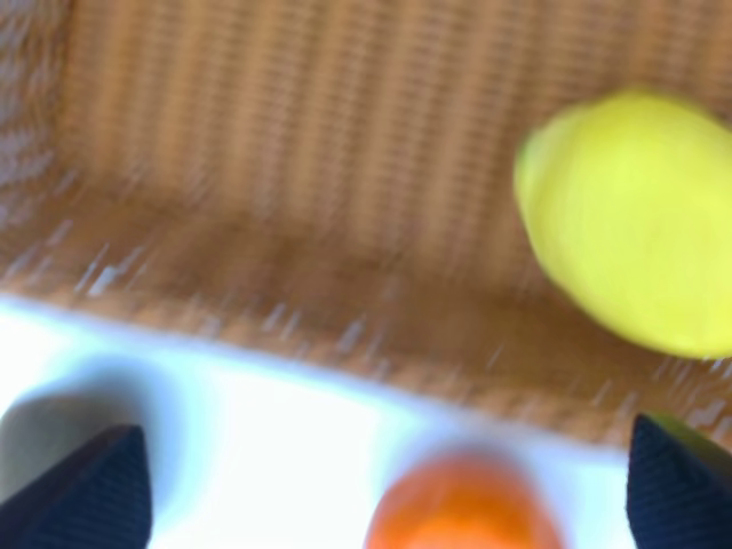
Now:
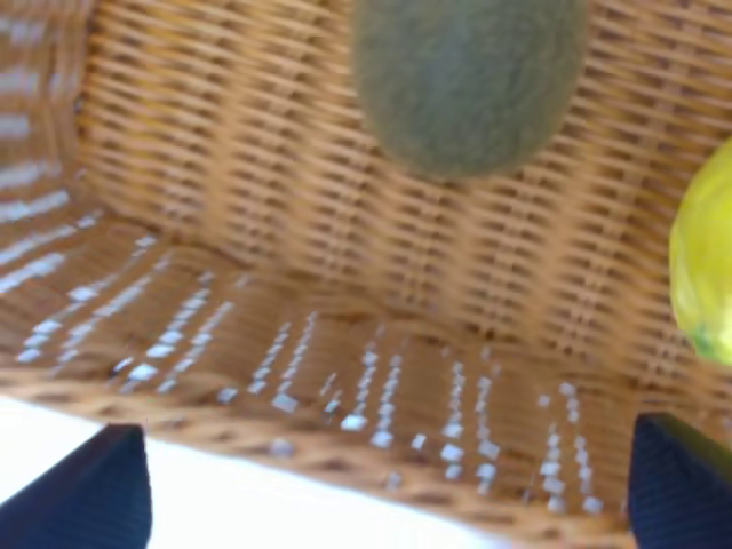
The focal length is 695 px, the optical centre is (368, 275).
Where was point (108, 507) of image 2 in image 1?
on the gripper
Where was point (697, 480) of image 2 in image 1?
on the gripper
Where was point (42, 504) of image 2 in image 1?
on the gripper
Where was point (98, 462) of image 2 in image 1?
on the gripper
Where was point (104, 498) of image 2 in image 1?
on the gripper
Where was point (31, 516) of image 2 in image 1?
on the gripper
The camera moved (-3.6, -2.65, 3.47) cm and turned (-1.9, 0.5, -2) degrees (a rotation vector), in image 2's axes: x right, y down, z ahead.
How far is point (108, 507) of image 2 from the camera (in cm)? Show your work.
Same point in image 1: it moves with the camera, so can't triangulate
Depth by eye ≈ 11.1 cm
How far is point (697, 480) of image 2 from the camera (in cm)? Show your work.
Same point in image 1: it moves with the camera, so can't triangulate
Depth by eye ≈ 11.1 cm
